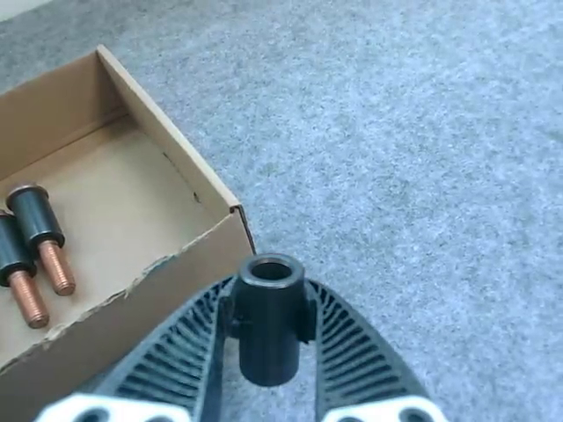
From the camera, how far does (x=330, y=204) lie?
219 millimetres

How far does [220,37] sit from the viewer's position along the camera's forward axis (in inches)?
12.43

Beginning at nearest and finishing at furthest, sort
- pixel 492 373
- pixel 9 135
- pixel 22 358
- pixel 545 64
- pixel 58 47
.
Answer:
pixel 22 358 → pixel 492 373 → pixel 9 135 → pixel 545 64 → pixel 58 47

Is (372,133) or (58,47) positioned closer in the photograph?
(372,133)

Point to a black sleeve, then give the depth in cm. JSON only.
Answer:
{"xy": [268, 342], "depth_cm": 11.8}

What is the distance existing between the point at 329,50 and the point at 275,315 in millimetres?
236

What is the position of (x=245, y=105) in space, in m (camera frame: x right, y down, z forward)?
(-0.031, -0.071, 0.269)

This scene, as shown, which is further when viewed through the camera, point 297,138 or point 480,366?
point 297,138

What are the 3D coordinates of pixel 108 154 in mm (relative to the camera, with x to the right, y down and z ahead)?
(-117, -36, 253)

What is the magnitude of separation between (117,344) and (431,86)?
0.238 metres

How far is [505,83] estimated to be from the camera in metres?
0.263

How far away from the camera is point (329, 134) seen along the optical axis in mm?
248

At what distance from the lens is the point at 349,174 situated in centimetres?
23.0

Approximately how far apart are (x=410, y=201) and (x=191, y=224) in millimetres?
121

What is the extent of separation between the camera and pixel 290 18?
32.2 centimetres

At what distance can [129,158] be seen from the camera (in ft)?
0.818

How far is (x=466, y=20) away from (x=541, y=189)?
160mm

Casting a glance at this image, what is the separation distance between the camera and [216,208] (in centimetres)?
18.9
